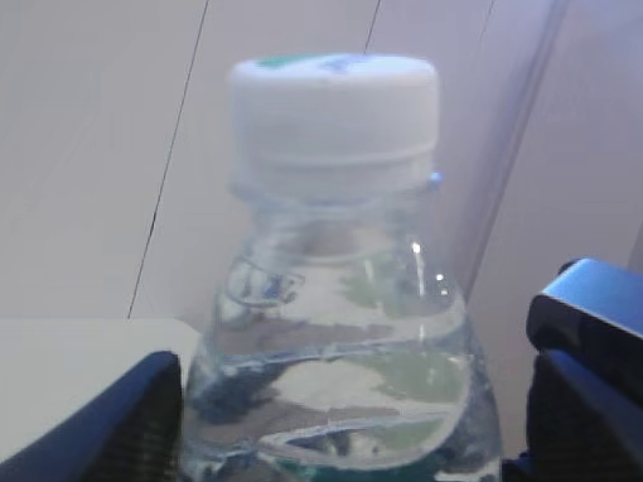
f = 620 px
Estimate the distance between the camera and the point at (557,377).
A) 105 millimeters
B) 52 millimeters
A)
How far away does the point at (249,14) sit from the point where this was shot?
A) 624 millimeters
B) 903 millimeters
B)
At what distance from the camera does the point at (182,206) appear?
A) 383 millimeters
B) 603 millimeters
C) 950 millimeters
C)
